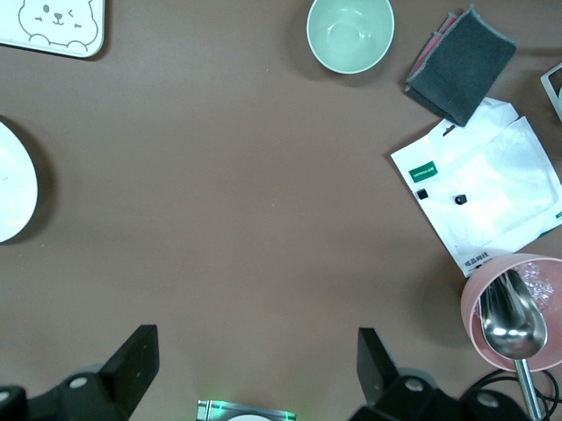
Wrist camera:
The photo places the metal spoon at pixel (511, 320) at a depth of 54.0 centimetres.
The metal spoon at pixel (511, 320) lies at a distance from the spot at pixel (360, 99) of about 42.8 centimetres.
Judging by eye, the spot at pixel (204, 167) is 55.7 centimetres from the camera.
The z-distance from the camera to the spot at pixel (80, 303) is 61.5 centimetres.
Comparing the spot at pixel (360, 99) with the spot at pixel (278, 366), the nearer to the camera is the spot at pixel (360, 99).
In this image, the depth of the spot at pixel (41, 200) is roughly 57.0 centimetres.
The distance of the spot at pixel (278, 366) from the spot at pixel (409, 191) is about 40.2 centimetres.
